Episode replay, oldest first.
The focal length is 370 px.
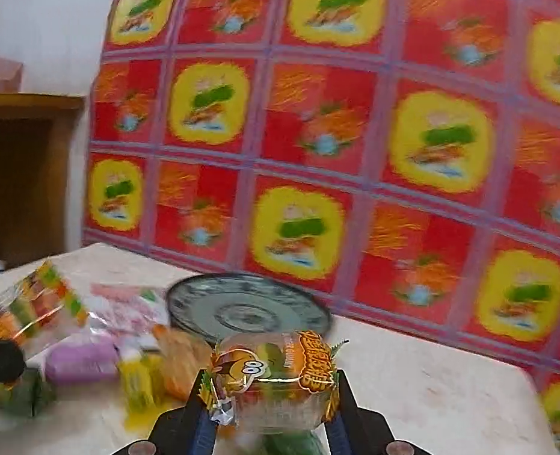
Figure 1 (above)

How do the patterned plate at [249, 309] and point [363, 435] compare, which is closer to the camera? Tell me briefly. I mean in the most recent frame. point [363, 435]
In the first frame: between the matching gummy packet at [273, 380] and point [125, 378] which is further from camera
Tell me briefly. Point [125, 378] is farther.
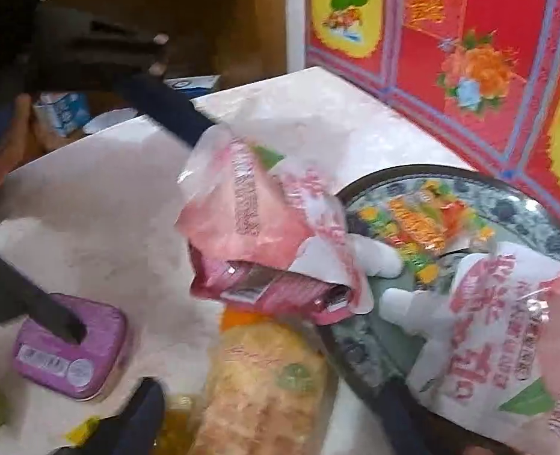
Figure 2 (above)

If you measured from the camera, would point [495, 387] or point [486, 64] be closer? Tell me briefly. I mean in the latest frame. Point [495, 387], it seems.
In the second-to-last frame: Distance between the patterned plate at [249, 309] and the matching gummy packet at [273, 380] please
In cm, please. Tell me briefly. Close to 30.0 cm.
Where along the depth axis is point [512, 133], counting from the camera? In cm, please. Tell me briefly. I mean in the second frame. Its depth is about 22.5 cm.
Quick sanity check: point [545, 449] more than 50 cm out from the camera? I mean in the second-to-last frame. no
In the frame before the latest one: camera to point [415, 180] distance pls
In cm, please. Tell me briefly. Maybe 40.0 cm.
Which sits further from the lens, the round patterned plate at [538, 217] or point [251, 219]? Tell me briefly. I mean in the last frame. The round patterned plate at [538, 217], I'd say.
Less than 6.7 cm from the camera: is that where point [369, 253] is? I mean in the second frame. no
